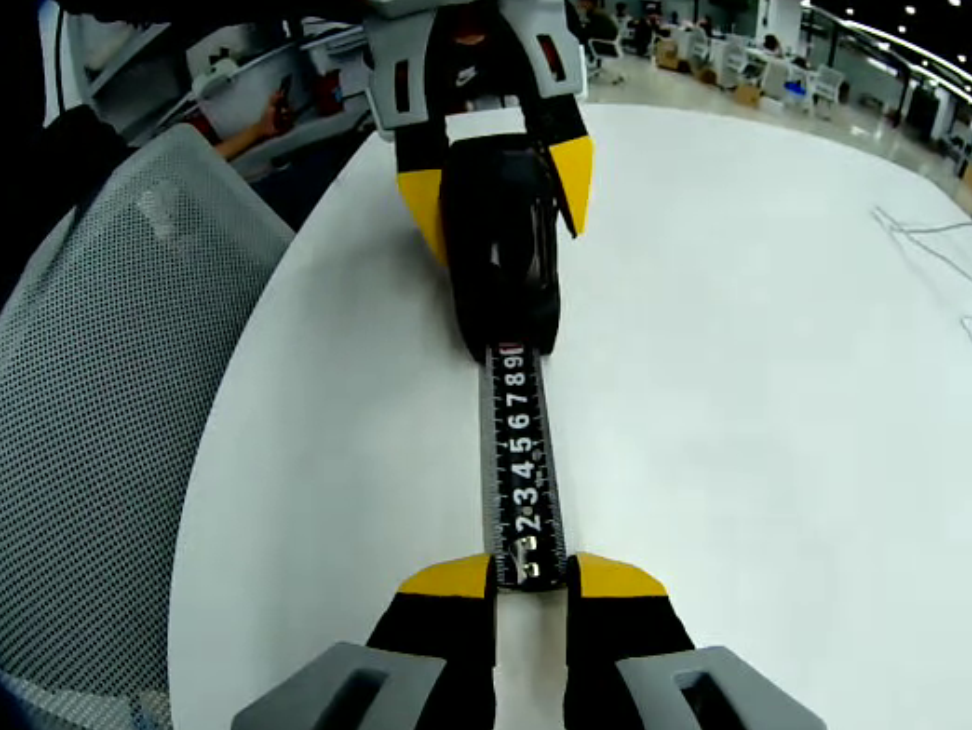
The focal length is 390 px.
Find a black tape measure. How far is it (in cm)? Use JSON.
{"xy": [526, 542], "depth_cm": 11.7}
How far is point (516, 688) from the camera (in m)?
0.096
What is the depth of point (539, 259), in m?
0.157
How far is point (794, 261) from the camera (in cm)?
22.1
